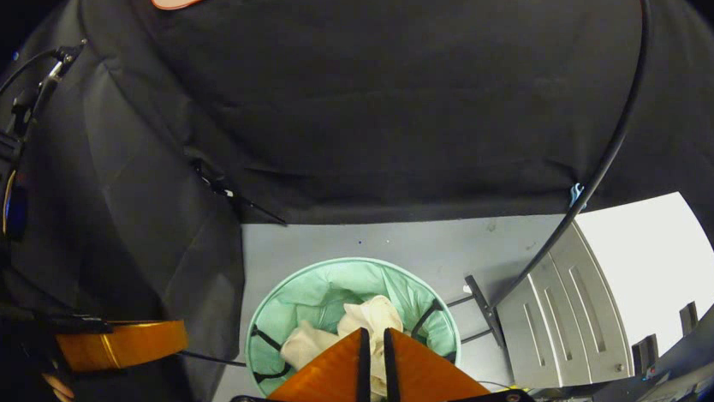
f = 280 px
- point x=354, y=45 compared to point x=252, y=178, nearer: Point x=354, y=45
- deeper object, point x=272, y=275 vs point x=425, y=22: Point x=272, y=275
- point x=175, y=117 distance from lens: 73.3 cm
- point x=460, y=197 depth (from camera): 105.3 cm
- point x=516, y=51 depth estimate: 54.8 cm
